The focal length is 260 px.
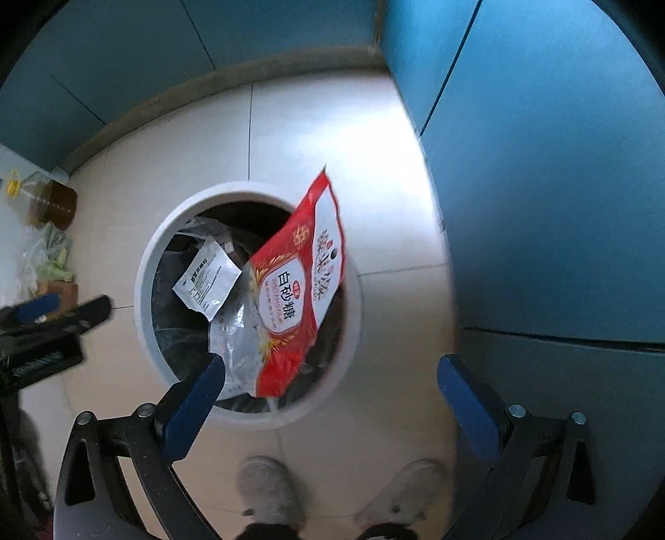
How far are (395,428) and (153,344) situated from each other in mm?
457

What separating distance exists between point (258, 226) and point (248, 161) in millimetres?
324

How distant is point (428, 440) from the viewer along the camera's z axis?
1.470ft

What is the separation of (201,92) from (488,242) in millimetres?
786

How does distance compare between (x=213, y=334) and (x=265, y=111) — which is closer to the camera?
(x=213, y=334)

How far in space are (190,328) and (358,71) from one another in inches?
28.84

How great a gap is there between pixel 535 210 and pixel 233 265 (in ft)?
0.987

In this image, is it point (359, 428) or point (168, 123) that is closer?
point (359, 428)

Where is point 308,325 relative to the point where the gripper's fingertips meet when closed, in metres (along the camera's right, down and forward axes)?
(-0.017, -0.007, 0.049)

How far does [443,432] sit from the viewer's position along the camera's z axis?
449 millimetres

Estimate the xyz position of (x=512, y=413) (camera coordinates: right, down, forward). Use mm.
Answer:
(62, 45, 63)

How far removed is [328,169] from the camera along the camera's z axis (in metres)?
0.508

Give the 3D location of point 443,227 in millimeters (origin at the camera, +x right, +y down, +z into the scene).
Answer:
(180, -88, 378)

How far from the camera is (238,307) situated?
0.855 ft

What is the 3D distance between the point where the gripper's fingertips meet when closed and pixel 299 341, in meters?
0.058

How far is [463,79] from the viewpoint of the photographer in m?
0.203

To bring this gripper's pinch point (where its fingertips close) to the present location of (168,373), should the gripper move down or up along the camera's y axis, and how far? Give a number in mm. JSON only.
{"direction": "down", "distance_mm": 64}

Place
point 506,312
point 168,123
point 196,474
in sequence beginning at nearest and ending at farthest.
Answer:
point 506,312 < point 196,474 < point 168,123

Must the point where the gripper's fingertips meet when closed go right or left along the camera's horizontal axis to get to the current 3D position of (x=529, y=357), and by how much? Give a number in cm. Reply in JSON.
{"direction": "right", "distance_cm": 19.4}

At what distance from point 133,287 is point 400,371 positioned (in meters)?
0.644

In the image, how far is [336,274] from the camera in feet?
0.555

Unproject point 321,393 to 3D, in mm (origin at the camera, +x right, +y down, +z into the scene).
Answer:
(-8, 98, 212)

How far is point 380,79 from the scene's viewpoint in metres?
0.529

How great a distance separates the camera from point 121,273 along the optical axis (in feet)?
1.669

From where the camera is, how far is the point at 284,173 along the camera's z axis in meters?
0.510

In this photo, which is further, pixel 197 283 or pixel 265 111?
pixel 265 111

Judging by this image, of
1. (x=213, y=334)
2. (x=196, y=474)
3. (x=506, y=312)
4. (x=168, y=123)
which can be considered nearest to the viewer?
(x=506, y=312)
